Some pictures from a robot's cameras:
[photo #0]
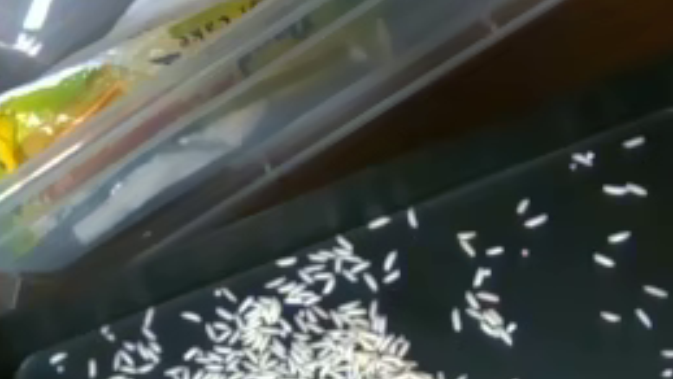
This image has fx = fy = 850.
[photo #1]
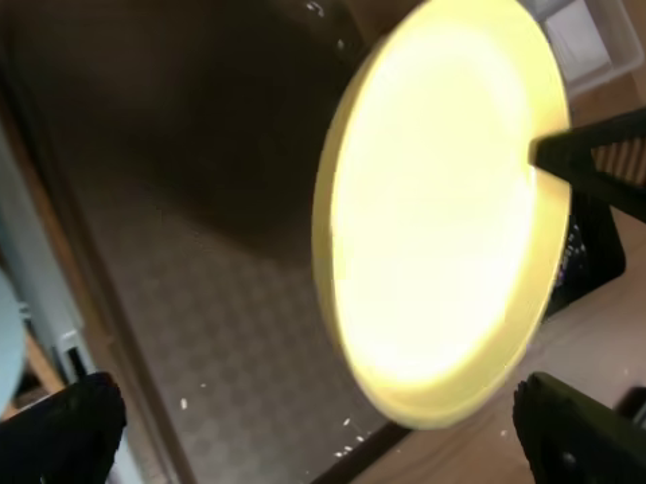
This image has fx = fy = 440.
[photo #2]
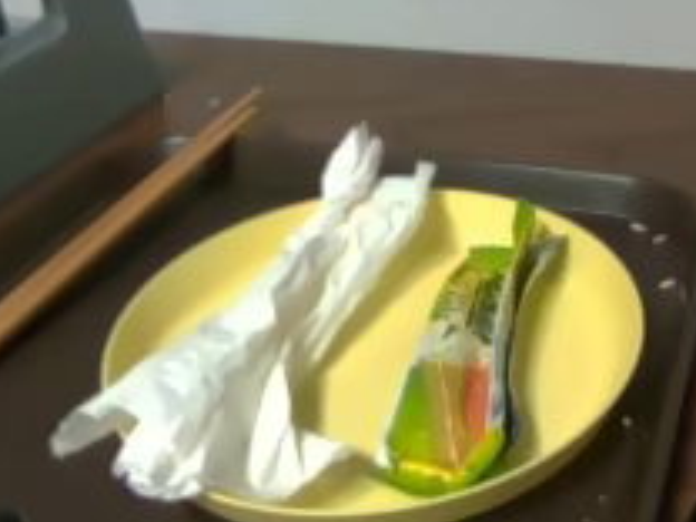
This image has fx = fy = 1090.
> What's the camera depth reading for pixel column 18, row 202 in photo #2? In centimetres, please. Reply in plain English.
As far as I can tell, pixel column 18, row 202 in photo #2 is 55 centimetres from the camera.
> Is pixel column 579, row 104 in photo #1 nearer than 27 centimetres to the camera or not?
no
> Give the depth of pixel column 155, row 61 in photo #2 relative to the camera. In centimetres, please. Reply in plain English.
Measured from the camera, pixel column 155, row 61 in photo #2 is 69 centimetres away.
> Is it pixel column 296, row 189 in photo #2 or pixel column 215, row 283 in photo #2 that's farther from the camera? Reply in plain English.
Measured from the camera, the farther of pixel column 296, row 189 in photo #2 and pixel column 215, row 283 in photo #2 is pixel column 296, row 189 in photo #2.
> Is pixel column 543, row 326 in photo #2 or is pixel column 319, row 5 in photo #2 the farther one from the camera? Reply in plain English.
Between pixel column 543, row 326 in photo #2 and pixel column 319, row 5 in photo #2, the one lying at greater depth is pixel column 319, row 5 in photo #2.
